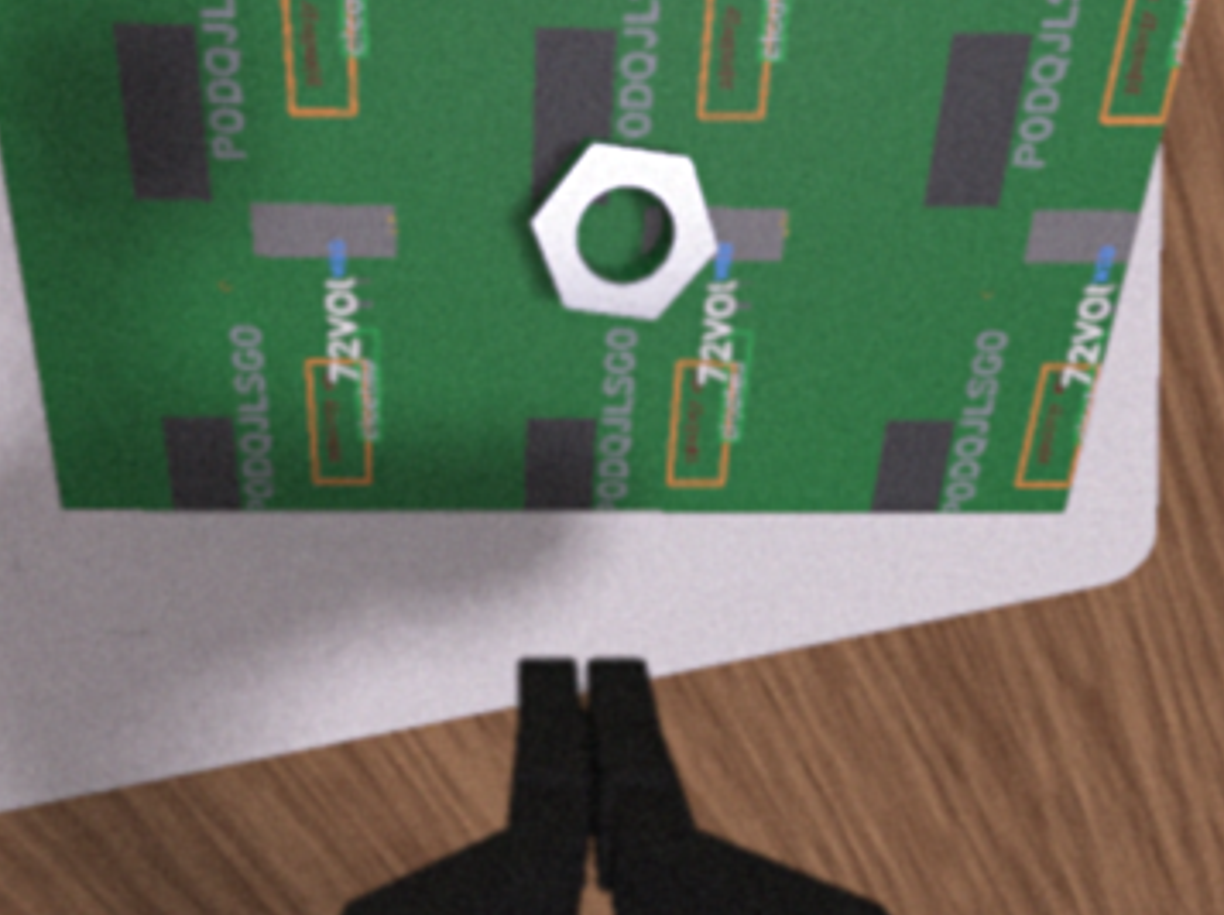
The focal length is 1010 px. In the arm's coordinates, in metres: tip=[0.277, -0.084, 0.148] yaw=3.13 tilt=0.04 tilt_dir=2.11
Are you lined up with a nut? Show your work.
Nut: pixel (666, 251)
Where the gripper would land: (540, 430)
Offset right in the image ≈ 0.020 m
Offset up in the image ≈ 0.036 m
Image right, in the arm's axes = (cos(yaw), sin(yaw)) = (cos(3.13), sin(3.13)) = (-1.000, 0.012)
Image up, in the arm's axes = (-sin(yaw), cos(yaw)) = (-0.012, -1.000)
Move = offset right × image right + offset up × image up = 0.020 × (-1.000, 0.012) + 0.036 × (-0.012, -1.000) = (-0.020, -0.036) m
Target = tip + move = (0.277, -0.084) + (-0.020, -0.036) = (0.257, -0.120) m
Length of the move = √((-0.020)² + (-0.036)²) = 0.041 m
Lined up (within 0.02 m)? 0.041 ≥ 0.02, so no
